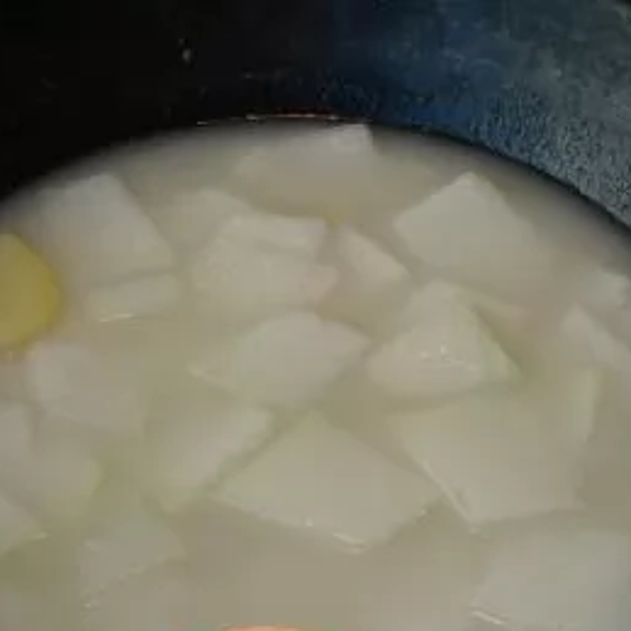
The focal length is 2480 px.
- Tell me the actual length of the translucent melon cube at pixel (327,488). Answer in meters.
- 0.047 meters or so.
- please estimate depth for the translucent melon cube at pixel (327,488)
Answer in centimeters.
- 57.1 centimeters, roughly.
